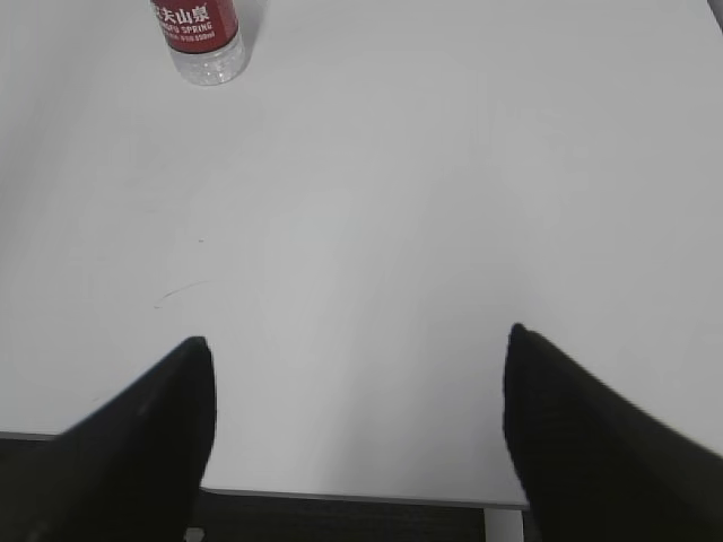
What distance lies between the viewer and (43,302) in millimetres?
378

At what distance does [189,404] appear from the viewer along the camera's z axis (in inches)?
4.03

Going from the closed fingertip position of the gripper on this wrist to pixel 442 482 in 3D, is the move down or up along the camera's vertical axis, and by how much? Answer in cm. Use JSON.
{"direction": "down", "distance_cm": 10.2}

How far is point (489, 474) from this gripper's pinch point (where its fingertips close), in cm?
22.1

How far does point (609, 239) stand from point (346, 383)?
20.7 cm

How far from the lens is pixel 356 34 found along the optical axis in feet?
1.726

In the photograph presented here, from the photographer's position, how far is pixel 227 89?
490 millimetres

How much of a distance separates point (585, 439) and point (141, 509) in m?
0.067

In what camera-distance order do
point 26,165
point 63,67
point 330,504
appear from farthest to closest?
point 63,67 > point 26,165 > point 330,504

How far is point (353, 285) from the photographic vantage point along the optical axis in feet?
1.230

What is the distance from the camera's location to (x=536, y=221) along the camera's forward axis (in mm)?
398

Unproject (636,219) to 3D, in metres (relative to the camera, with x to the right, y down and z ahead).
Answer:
(0.193, -0.022, 0.395)

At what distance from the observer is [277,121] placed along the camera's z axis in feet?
1.529

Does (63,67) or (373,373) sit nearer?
(373,373)

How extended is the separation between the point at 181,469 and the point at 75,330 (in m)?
0.308

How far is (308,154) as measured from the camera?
44.3 centimetres

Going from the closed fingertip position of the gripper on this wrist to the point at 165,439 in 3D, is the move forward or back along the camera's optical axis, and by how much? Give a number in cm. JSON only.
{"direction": "back", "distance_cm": 2.8}

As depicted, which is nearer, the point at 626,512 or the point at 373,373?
the point at 626,512

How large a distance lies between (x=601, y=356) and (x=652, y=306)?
0.169 ft

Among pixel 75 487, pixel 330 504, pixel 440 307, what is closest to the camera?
pixel 75 487

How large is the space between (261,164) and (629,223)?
0.909ft

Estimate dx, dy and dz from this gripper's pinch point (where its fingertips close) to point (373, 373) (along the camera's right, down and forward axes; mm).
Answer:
(7, 50, 220)

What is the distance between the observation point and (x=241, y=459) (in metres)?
0.316

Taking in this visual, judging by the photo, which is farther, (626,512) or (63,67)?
(63,67)

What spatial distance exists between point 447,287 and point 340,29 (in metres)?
0.294

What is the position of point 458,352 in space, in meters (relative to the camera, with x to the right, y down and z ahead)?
(0.059, 0.064, 0.346)

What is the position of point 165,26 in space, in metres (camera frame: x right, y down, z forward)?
(-0.159, -0.180, 0.449)
